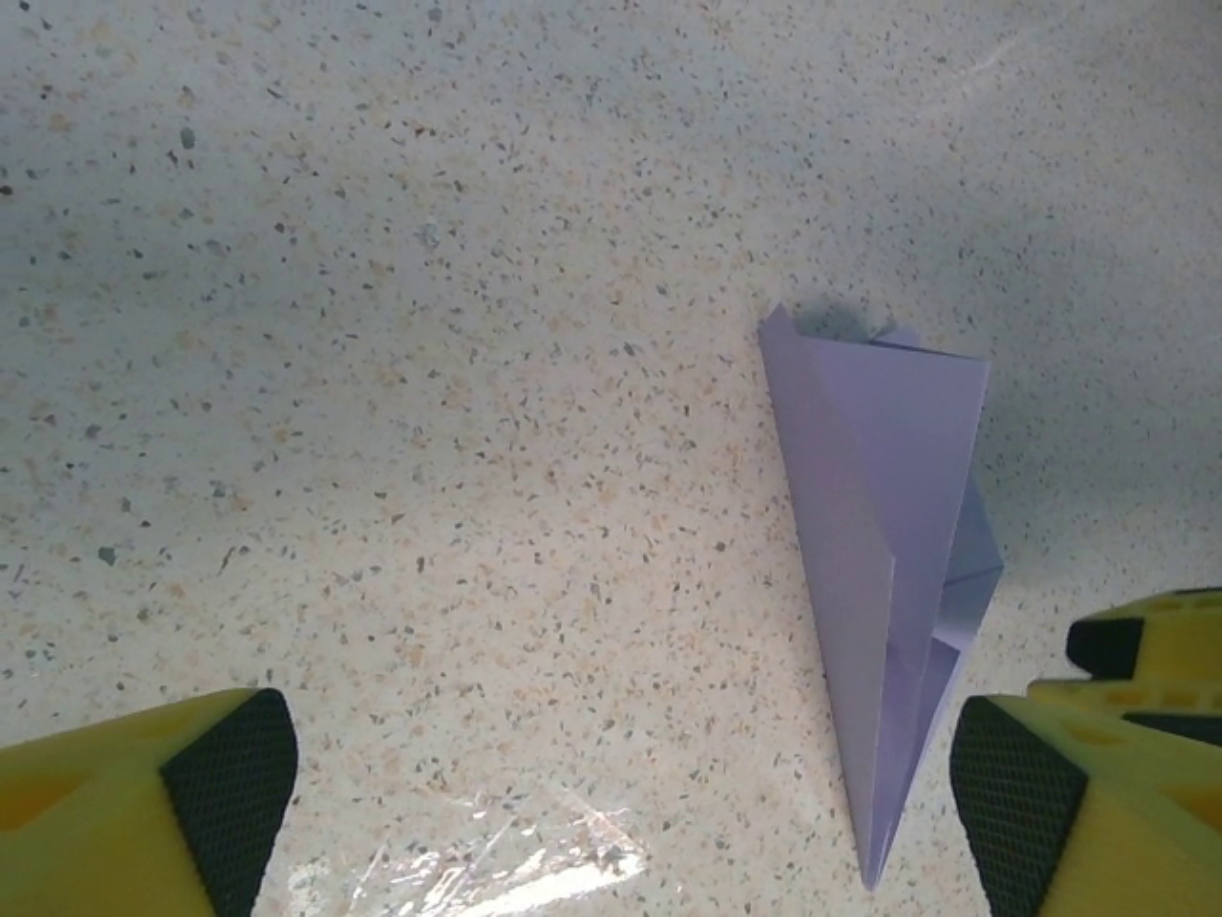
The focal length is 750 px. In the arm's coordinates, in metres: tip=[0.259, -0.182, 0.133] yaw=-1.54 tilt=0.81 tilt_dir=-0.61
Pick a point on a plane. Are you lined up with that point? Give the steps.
Plane: at (883, 554)
Spot straight below the gripper: (378, 646)
Offset right in the picture ≈ 0.149 m
Offset up in the picture ≈ 0.025 m
Picture right, in the arm's axes = (cos(yaw), sin(yaw)) = (cos(-1.54), sin(-1.54)) = (0.031, -1.000)
Picture up, in the arm's axes = (-sin(yaw), cos(yaw)) = (1.000, 0.031)
Move = offset right × picture right + offset up × picture up = 0.149 × (0.031, -1.000) + 0.025 × (1.000, 0.031) = (0.030, -0.148) m
Target = tip + move = (0.259, -0.182) + (0.030, -0.148) = (0.289, -0.330) m
Length of the move = √(0.030² + (-0.148)²) = 0.151 m
Lined up (within 0.02 m)? 0.151 ≥ 0.02, so no
